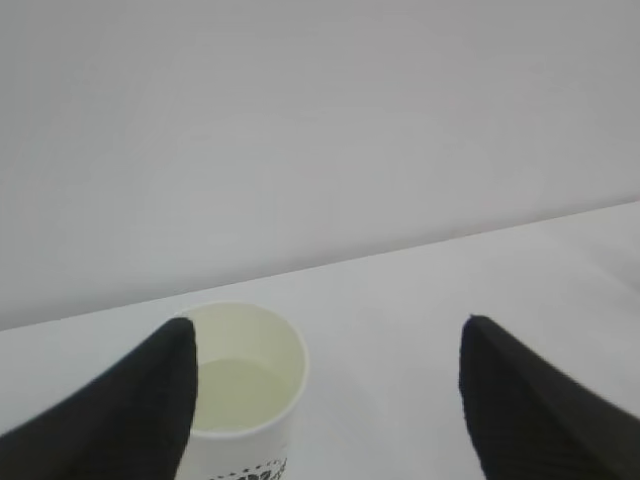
What's the range from the camera to the cup? Answer in a sentence. Not visible? Then just say unknown.
Answer:
The scene depth at the cup is 281 mm.
